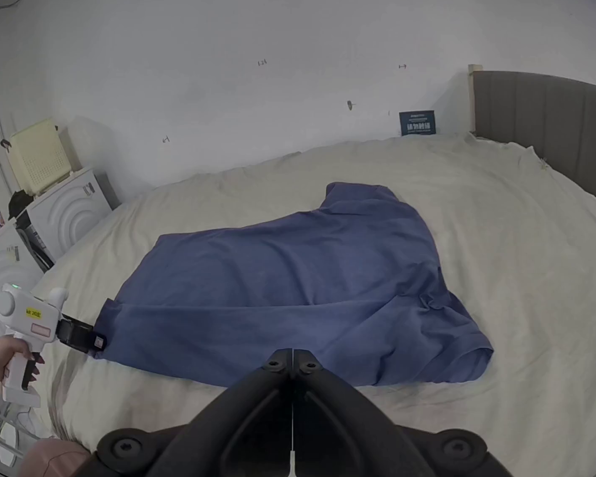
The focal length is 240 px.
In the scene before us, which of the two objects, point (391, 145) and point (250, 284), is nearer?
point (250, 284)

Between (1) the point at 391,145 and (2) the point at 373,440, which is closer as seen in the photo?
(2) the point at 373,440

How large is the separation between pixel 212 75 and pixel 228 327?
113.9cm

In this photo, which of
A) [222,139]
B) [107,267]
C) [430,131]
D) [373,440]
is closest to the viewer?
[373,440]

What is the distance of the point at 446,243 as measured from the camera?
33.2 cm

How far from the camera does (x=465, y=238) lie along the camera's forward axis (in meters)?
0.328

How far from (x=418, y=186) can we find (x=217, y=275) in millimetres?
467

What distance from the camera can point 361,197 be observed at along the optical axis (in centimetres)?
44.8

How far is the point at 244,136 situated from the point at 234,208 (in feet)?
2.043

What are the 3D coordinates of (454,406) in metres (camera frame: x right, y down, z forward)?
(0.153, 0.159, 0.159)

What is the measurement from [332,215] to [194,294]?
0.283 metres

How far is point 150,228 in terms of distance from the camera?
2.253ft

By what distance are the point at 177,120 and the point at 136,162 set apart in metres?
0.426

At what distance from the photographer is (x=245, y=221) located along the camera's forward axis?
55.1 cm

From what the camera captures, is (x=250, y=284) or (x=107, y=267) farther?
(x=107, y=267)

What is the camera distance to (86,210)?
1.073 metres

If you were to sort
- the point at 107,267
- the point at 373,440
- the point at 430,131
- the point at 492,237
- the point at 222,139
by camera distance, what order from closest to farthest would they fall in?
the point at 373,440 → the point at 492,237 → the point at 107,267 → the point at 430,131 → the point at 222,139

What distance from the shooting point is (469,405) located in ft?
0.504

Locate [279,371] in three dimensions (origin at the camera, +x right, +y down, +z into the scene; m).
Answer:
(-0.007, 0.053, 0.086)

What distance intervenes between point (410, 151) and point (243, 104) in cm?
76.9

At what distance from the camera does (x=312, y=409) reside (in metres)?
0.071

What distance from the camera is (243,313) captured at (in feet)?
1.008

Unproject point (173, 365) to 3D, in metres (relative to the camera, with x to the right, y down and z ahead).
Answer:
(-0.168, 0.172, 0.266)
